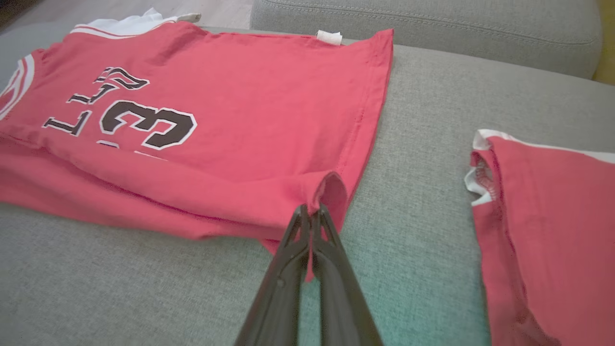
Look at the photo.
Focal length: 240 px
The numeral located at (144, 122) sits 193 mm from the camera.
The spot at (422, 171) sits 161 mm from the camera.
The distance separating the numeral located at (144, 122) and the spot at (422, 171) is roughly 220 mm.
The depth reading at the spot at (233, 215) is 134 mm.
